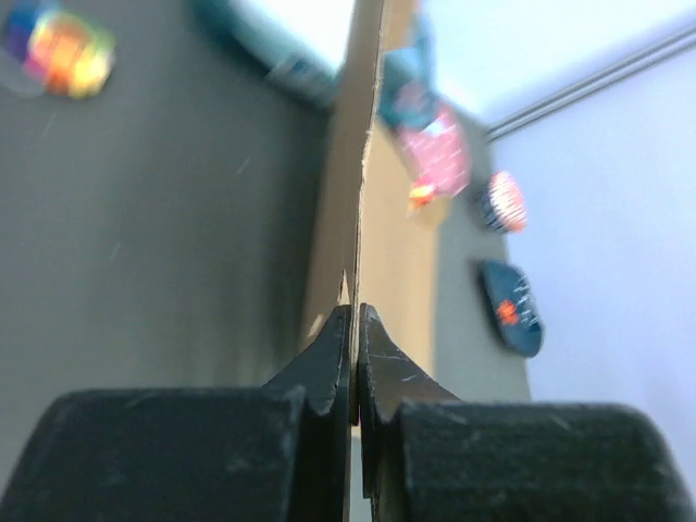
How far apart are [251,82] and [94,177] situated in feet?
0.71

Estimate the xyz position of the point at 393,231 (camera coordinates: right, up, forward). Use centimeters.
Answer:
(5.3, 4.1, 57.6)

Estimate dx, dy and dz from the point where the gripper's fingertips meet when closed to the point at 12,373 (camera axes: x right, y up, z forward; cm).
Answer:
(-22.0, -5.3, 12.0)

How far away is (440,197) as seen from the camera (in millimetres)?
689

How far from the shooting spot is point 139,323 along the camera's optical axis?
33.1 centimetres

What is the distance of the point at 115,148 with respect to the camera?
13.81 inches

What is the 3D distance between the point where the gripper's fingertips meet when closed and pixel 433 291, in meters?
0.49

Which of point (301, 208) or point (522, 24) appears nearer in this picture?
point (301, 208)

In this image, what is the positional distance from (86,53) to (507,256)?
2.396ft

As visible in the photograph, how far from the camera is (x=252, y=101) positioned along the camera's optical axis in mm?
470

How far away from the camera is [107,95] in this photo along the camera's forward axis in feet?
1.17

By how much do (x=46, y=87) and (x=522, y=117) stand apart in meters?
0.86

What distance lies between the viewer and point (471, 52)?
749 mm

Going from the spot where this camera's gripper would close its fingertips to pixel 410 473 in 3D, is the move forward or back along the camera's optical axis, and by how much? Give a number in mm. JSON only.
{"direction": "back", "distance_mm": 118}

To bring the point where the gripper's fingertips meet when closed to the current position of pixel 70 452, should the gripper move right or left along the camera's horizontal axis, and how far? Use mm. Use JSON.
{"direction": "left", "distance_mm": 22}

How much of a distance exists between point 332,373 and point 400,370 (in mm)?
14

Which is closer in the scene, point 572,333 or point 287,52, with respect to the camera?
point 287,52

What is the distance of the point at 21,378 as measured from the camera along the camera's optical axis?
272mm

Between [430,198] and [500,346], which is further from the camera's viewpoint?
[500,346]

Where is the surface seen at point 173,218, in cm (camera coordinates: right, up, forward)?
(-15.8, 3.8, 37.2)

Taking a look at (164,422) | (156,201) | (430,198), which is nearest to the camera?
(164,422)

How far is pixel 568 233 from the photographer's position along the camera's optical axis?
0.82m

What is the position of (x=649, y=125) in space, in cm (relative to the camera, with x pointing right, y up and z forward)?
(53.0, 24.3, 75.1)

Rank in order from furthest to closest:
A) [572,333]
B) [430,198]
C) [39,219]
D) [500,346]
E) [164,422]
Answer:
[572,333] > [500,346] > [430,198] > [39,219] > [164,422]

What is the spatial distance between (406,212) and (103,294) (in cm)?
40.6

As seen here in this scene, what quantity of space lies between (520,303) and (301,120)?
0.51 meters

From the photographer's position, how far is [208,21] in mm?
419
